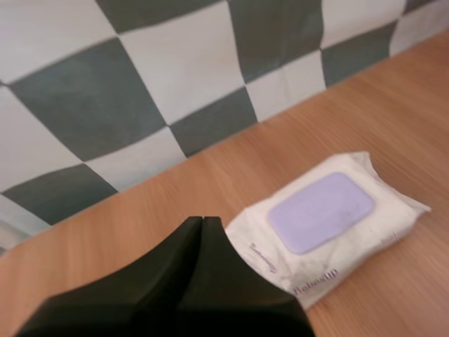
If the image is split into two equal columns numbered 0 and 1 from the right, which holds the lilac lid, column 1 or column 0?
column 0
Would panning the wrist camera slightly right bring the lilac lid nearer the image centre?
yes
Would cropping away the right half of this picture keep the wet wipes pack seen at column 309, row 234 in view?
no
